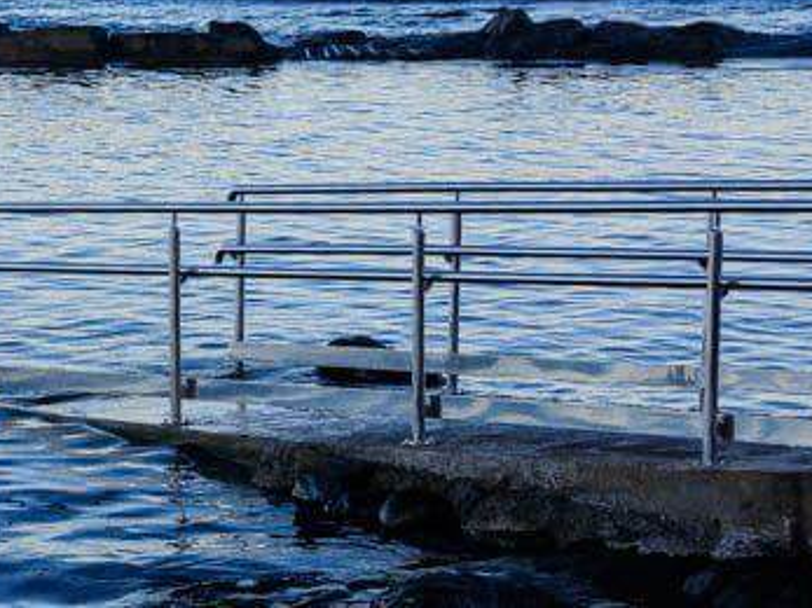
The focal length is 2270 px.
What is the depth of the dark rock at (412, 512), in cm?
856.2
